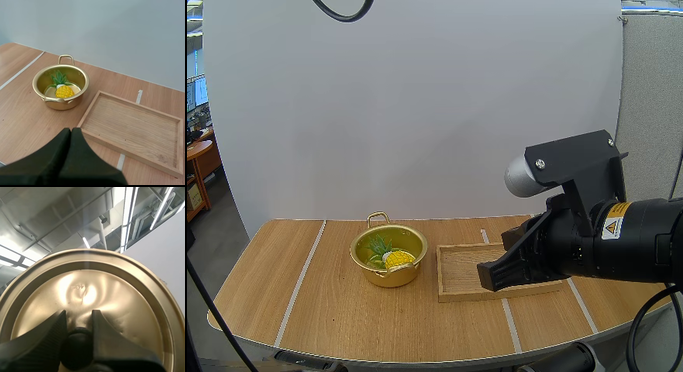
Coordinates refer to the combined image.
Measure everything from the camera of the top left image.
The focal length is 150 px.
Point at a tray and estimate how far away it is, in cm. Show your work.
Position in the image: (134, 130)
Opposite edges: (87, 108), (183, 149)
Apparent size = sqrt((183 - 87)**2 + (149 - 108)**2) = 104 px
Physical size ~ 26.0 cm
Depth = focal length * physical size / apparent size = 150 * 26.0 / 104 = 37.5 cm
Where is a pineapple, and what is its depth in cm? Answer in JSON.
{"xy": [63, 90], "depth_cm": 43.2}
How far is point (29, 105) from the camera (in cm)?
46.4
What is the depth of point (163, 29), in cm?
42.5
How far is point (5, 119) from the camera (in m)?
0.425
